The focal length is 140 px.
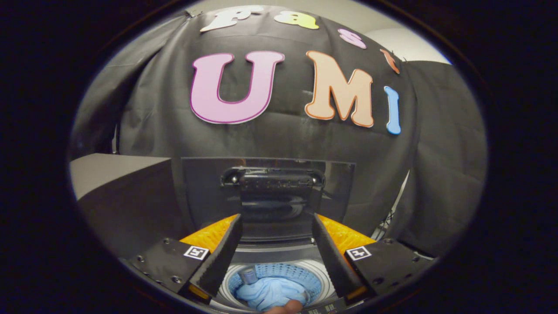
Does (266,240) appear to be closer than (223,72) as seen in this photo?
Yes

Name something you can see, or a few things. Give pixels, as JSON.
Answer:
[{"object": "washing machine", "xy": [279, 255]}]

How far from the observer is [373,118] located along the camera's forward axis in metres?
0.48

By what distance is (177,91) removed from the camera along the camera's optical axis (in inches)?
13.05

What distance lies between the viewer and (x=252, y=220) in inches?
10.81

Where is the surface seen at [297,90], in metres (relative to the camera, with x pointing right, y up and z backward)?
(0.047, 0.266, -0.400)

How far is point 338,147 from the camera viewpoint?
483 mm

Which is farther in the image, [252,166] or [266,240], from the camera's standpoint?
[266,240]

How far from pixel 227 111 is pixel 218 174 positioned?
25.8cm

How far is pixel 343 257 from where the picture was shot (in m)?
0.06

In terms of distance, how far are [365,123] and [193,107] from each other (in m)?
0.62

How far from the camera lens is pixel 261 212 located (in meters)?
0.27

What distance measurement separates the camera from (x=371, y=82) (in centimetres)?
42.8

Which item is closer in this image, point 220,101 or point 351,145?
point 220,101

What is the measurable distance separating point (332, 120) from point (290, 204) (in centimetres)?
34.8

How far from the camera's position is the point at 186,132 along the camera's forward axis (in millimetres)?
383

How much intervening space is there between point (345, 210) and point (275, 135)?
12.46 inches

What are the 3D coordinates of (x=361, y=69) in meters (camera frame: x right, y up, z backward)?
(0.337, 0.460, -0.414)
